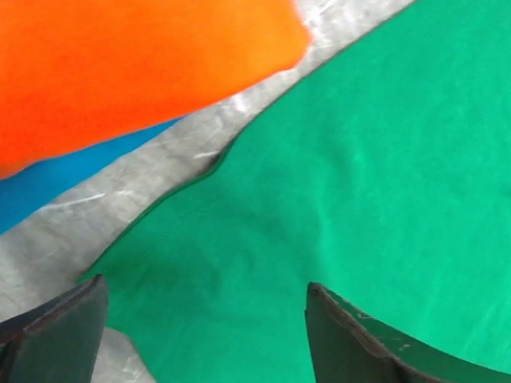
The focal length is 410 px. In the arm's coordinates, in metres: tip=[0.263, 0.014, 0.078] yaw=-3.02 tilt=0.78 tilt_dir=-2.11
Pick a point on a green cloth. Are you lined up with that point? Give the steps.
Green cloth: pixel (395, 183)
Going straight down, the gripper lands at: (141, 242)
Error right in the image ~ 0.180 m
Error up in the image ~ 0.018 m
Image right, in the arm's axes = (cos(yaw), sin(yaw)) = (cos(-3.02), sin(-3.02)) = (-0.993, -0.121)
Image up, in the arm's axes = (-sin(yaw), cos(yaw)) = (0.121, -0.993)
Move = error right * image right + error up * image up = 0.180 * (-0.993, -0.121) + 0.018 * (0.121, -0.993) = (-0.177, -0.040) m
Goal = tip + move = (0.263, 0.014) + (-0.177, -0.040) = (0.086, -0.026) m
Length of the move = sqrt((-0.177)**2 + (-0.040)**2) = 0.181 m
Lined up (within 0.02 m)? 0.181 >= 0.02, so no
